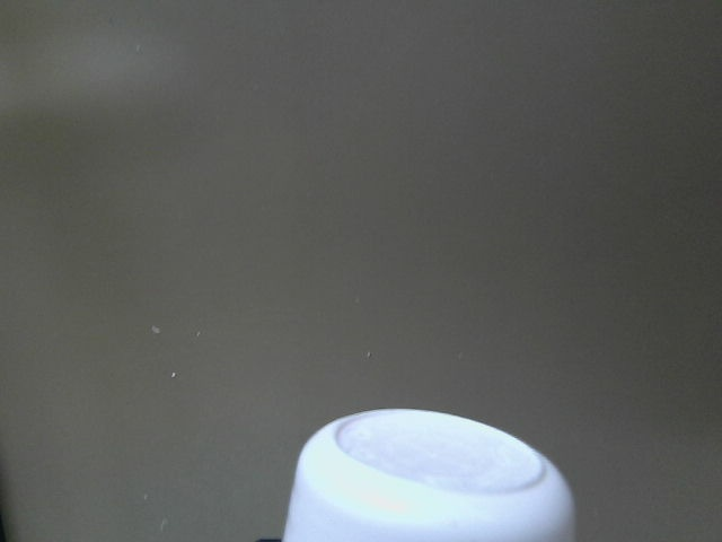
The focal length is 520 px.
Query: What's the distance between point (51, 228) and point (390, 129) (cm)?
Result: Somewhere around 28.8 cm.
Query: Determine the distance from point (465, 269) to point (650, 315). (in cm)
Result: Best guess: 10.4 cm.
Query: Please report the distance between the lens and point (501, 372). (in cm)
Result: It's roughly 32.6 cm from the lens.
